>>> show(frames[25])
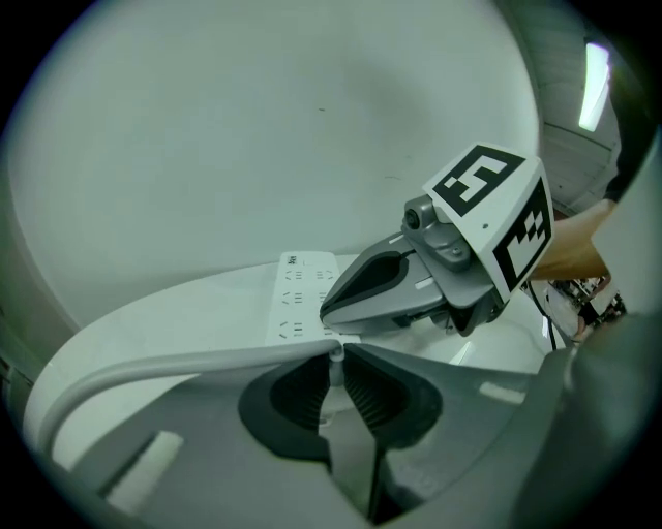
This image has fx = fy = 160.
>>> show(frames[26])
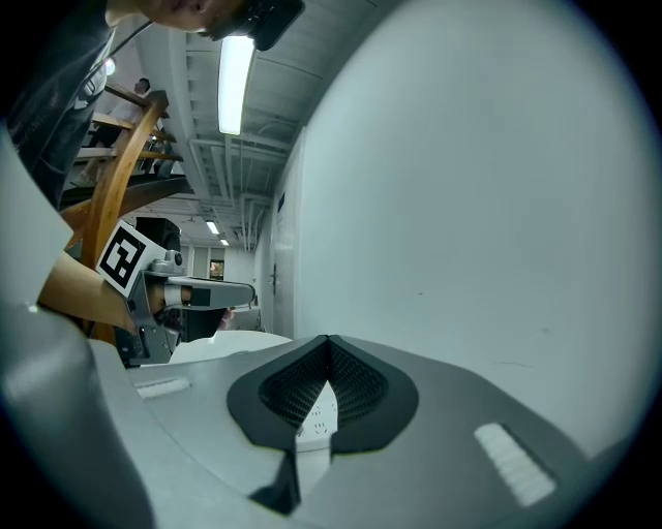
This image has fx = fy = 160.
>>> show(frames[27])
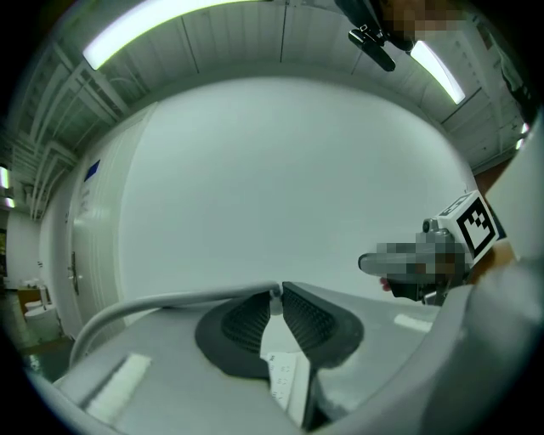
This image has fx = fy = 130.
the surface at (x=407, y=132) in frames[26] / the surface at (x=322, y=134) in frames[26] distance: 23 inches.
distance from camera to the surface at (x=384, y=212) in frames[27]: 16 inches.
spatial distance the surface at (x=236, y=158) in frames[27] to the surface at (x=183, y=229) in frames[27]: 12 inches.
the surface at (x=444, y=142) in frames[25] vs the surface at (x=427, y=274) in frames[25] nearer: The surface at (x=427, y=274) in frames[25].
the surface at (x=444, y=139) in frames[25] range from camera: 11 inches.
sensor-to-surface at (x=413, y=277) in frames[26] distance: 10 inches.
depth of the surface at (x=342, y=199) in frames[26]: 19 inches.
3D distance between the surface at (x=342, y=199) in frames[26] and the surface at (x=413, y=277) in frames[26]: 13 inches.
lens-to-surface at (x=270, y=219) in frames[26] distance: 80 inches.
